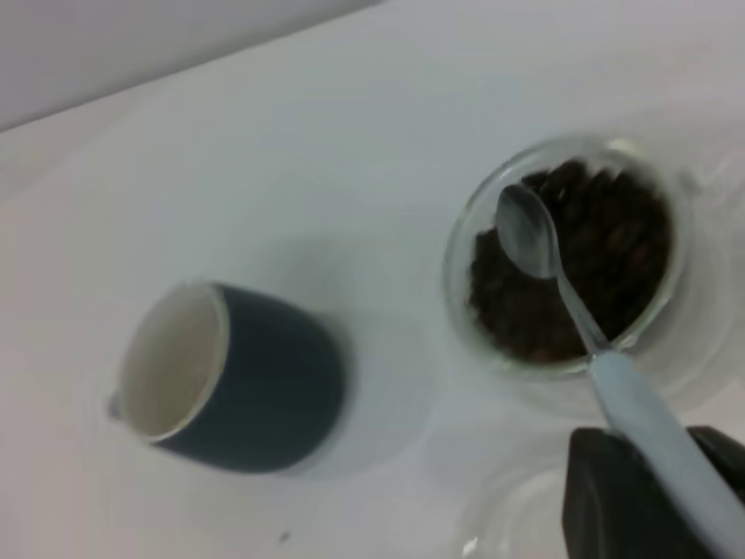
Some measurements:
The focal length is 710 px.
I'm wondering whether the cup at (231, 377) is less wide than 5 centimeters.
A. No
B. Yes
A. No
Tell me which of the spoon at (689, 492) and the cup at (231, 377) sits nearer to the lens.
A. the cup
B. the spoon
B. the spoon
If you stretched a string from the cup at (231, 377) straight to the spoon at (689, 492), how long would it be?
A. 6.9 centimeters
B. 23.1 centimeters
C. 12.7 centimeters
B. 23.1 centimeters
